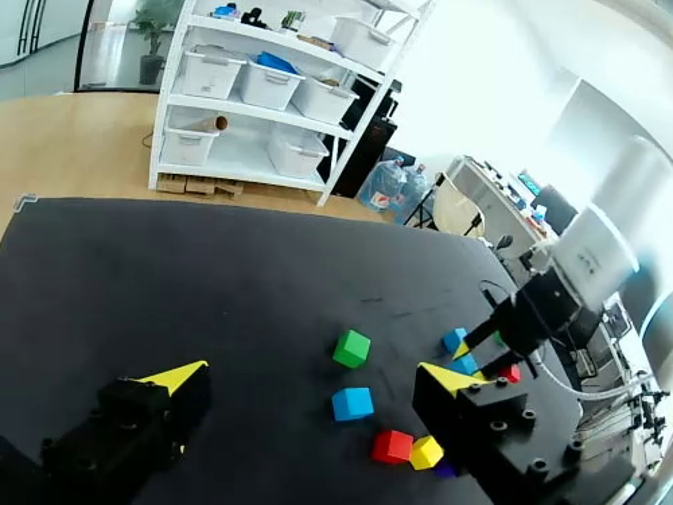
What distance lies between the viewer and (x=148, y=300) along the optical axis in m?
0.250

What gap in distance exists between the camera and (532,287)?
25.8cm

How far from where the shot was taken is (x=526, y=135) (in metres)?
2.760

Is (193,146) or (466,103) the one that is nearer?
(193,146)

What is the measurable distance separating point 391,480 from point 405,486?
2.3 cm

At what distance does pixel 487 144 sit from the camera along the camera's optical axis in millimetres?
2731

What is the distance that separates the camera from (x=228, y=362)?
0.828ft

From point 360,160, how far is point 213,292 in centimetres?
184.7

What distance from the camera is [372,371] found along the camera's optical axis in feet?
1.078

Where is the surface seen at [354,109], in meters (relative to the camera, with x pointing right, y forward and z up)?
(0.136, 1.716, 0.947)

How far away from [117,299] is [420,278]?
49.1 cm

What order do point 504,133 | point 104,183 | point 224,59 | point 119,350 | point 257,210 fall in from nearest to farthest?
point 119,350, point 257,210, point 224,59, point 104,183, point 504,133

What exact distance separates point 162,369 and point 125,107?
8.873ft

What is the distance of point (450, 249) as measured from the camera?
2.281 ft

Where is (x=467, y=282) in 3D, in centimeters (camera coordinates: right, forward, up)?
(31.2, 62.0, -6.7)

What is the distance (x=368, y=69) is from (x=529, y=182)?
8.105 ft

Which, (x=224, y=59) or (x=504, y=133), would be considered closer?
(x=224, y=59)

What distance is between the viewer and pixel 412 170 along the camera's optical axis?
2263 mm

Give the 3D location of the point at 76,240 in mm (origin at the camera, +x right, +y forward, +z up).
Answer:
(-312, 234, 19)

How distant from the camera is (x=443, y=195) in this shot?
171.7 cm

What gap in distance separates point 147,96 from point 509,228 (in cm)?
412.6

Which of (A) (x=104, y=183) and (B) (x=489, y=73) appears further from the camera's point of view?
(B) (x=489, y=73)

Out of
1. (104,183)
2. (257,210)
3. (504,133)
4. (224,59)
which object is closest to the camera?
(257,210)
